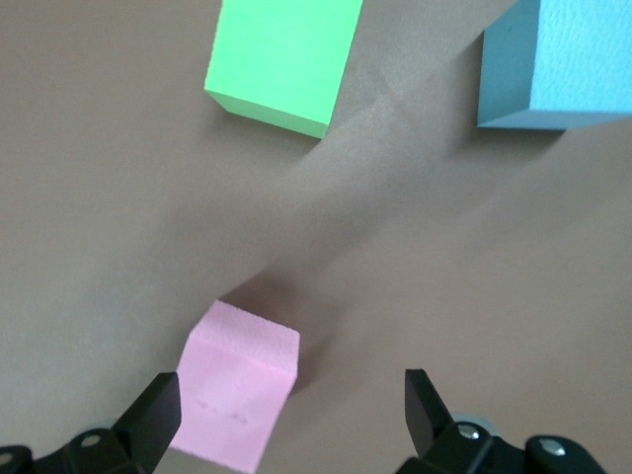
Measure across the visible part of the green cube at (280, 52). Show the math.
Physical size ≈ 6.0 cm
Edge pixels: (215, 35), (344, 70)
Apparent size = √((344 − 215)² + (70 − 35)²) = 134 px
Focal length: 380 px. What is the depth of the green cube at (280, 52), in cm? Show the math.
Distance = focal length × physical size / apparent size = 380 × 6.0 / 134 = 17.0 cm
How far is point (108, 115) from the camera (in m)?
0.234
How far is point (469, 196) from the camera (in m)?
0.246
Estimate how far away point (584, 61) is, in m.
0.180
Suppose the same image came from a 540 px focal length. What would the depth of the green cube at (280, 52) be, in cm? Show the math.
Distance = focal length × physical size / apparent size = 540 × 6.0 / 134 = 24.2 cm
